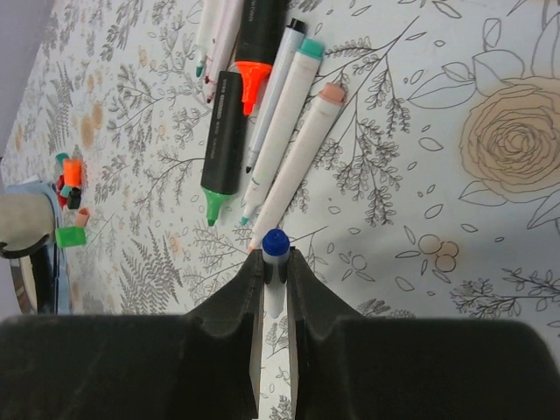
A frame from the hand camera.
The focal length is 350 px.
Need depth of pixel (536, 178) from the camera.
0.118 meters from the camera.

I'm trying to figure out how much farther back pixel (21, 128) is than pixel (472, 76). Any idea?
That's about 0.503 meters.

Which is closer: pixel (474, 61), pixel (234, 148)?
pixel (474, 61)

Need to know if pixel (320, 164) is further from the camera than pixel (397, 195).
yes

